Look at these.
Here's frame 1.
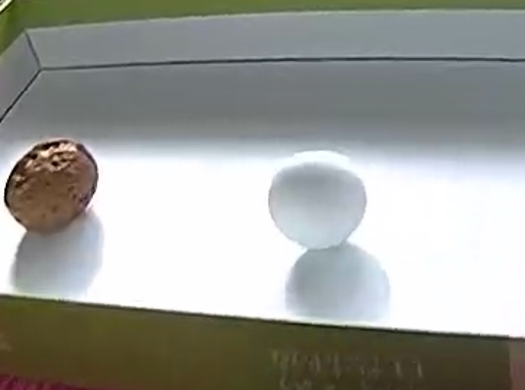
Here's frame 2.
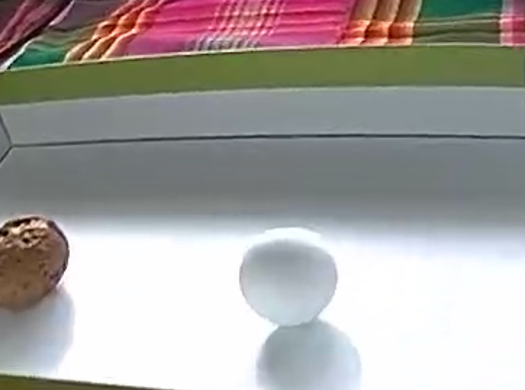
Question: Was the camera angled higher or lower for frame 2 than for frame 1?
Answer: higher

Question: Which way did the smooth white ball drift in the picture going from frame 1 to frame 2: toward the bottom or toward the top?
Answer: toward the bottom

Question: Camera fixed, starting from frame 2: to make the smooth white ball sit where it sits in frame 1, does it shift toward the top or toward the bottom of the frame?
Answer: toward the top

